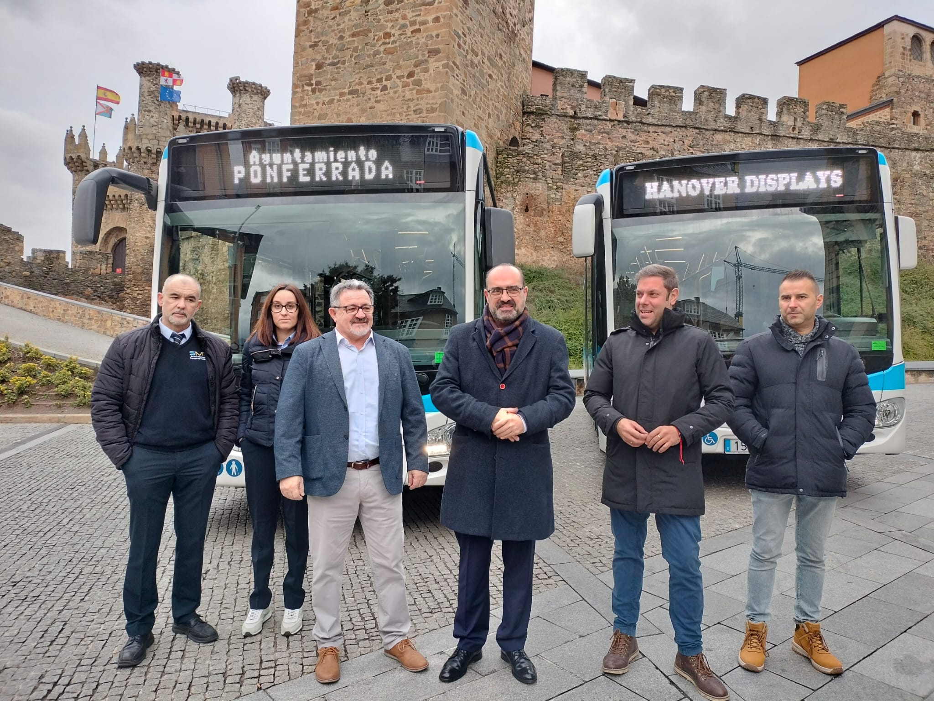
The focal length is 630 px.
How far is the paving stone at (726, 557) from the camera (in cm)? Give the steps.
Opposite edges: (702, 568), (750, 554)
Real span ≈ 31.9 cm
Apparent span = √((750 − 702)² + (568 − 554)²) = 50 px
Depth = focal length × real span / apparent span = 630 × 31.9 / 50 = 401.9 cm
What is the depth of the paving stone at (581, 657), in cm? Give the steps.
Opposite edges: (545, 657), (609, 633)
Real span ≈ 30.7 cm
Apparent span = √((609 − 545)² + (657 − 633)²) = 68 px
Depth = focal length × real span / apparent span = 630 × 30.7 / 68 = 284.4 cm
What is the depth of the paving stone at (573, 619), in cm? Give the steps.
Opposite edges: (539, 617), (608, 625)
Real span ≈ 35.5 cm
Apparent span = √((608 − 539)² + (625 − 617)²) = 69 px
Depth = focal length × real span / apparent span = 630 × 35.5 / 69 = 324.1 cm
